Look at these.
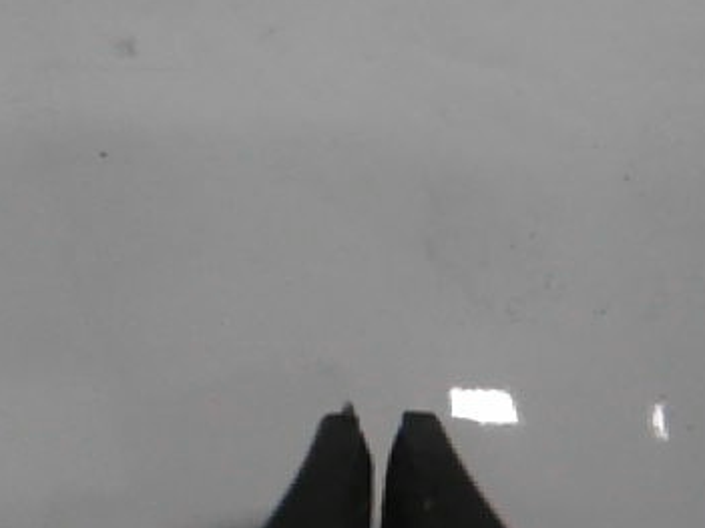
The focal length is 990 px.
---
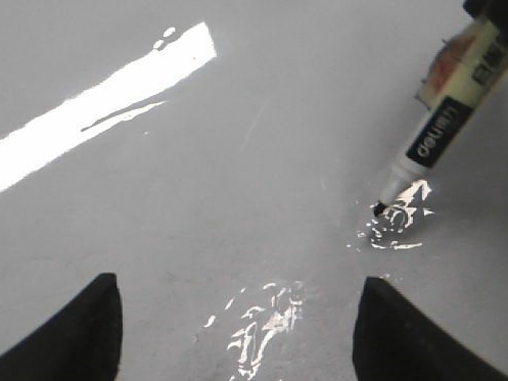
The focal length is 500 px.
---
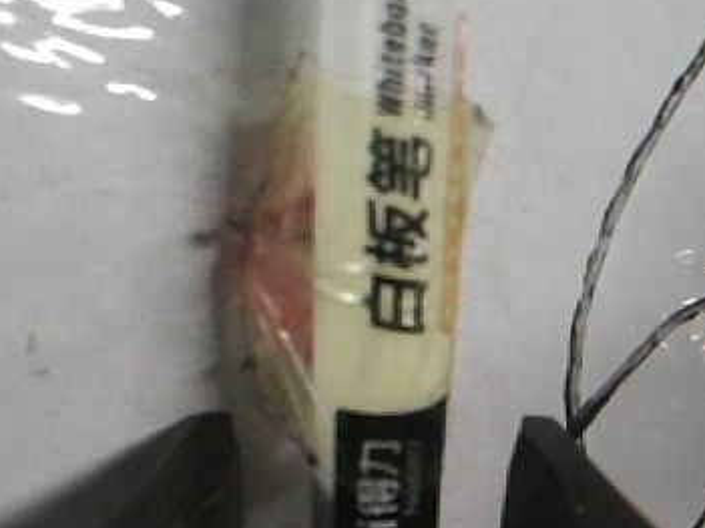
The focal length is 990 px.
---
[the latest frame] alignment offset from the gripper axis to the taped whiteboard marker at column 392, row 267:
0.1 inches right, 1.2 inches up
